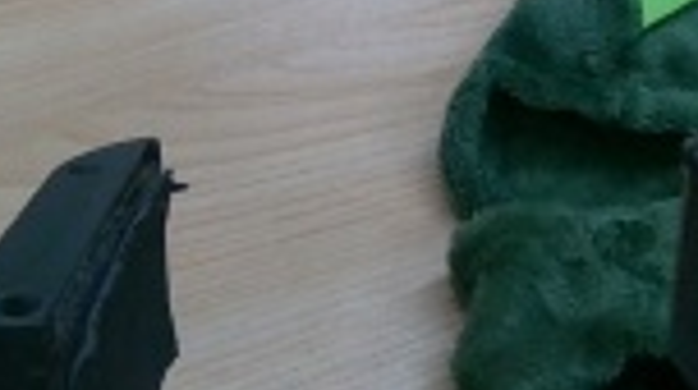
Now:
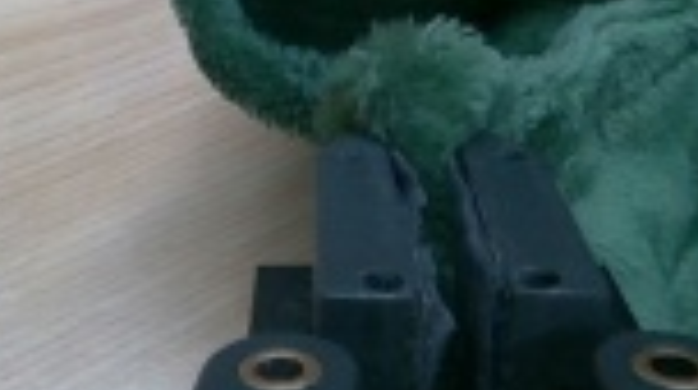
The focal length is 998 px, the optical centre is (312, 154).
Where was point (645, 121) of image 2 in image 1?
moved
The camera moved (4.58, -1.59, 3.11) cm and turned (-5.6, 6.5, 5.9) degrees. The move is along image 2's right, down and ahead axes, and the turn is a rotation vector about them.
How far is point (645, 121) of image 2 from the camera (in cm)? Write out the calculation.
Same point in image 1: it moved, so can't triangulate
Depth: about 13.2 cm
